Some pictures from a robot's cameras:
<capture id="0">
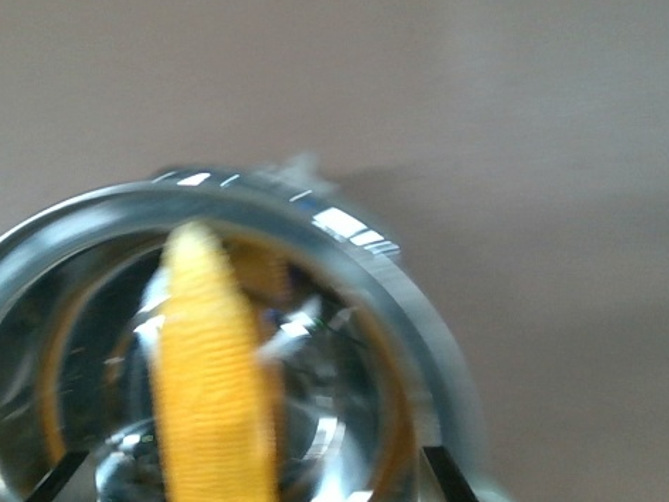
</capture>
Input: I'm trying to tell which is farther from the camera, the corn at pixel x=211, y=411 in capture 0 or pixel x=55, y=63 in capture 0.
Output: Pixel x=55, y=63 in capture 0
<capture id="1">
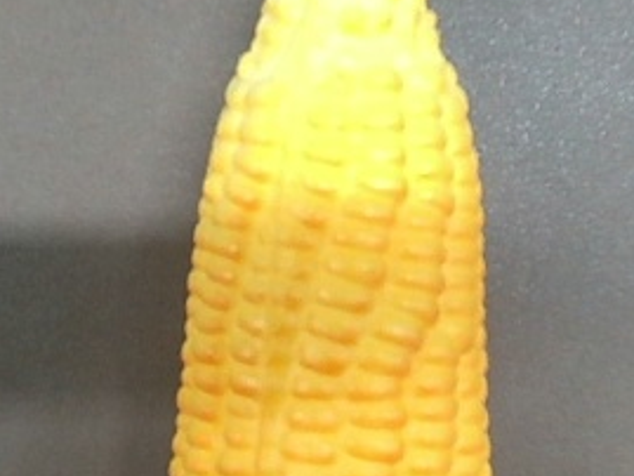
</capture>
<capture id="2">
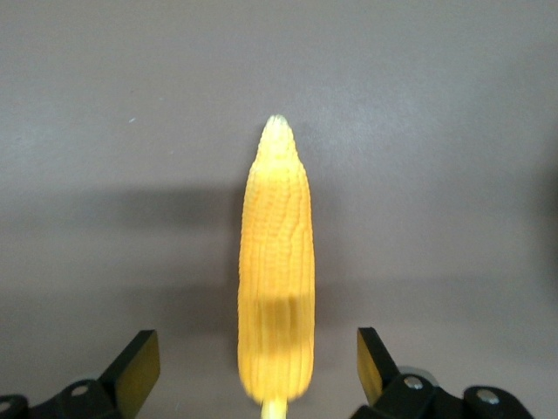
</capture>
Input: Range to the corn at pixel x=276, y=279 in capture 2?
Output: 19.8 cm
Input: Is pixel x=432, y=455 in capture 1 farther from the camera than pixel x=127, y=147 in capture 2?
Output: No
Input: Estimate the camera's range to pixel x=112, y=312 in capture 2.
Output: 24.6 cm
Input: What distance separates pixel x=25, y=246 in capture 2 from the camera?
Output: 24.0 cm
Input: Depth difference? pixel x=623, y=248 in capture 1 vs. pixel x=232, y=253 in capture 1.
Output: 3.3 cm
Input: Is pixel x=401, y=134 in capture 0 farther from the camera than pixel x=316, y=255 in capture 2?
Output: Yes
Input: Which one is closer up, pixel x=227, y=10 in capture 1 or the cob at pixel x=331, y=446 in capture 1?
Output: The cob at pixel x=331, y=446 in capture 1
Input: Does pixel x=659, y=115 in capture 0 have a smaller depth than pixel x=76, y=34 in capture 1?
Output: No
